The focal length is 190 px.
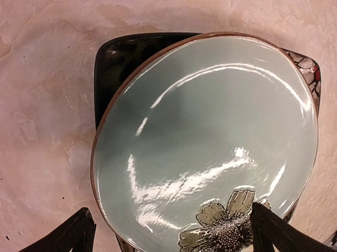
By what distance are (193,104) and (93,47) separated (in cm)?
8.2

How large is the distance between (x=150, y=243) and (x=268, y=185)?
11.8cm

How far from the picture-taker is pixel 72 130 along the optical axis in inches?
5.08

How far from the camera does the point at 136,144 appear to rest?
0.358ft

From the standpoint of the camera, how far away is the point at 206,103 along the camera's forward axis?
0.379 feet

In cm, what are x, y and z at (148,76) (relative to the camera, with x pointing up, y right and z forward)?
(2.7, -1.1, 9.7)

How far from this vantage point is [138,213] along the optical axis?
123 millimetres

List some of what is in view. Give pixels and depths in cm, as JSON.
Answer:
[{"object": "black square plate", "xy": [118, 60], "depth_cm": 10.1}, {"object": "pale green flowered plate", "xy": [205, 141], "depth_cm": 12.7}]

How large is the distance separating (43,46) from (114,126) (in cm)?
8.9

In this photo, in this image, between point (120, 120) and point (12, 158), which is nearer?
point (120, 120)

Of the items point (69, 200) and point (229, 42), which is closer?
point (229, 42)

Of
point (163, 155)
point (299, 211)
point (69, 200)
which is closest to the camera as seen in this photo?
point (163, 155)

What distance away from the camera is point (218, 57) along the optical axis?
0.104 m

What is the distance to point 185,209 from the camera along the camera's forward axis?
0.460 ft

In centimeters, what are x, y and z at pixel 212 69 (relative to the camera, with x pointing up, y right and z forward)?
(3.4, 2.6, 10.6)

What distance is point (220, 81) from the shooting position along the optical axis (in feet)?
0.366

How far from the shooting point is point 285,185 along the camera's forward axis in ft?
0.500

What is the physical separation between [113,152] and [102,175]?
0.053ft
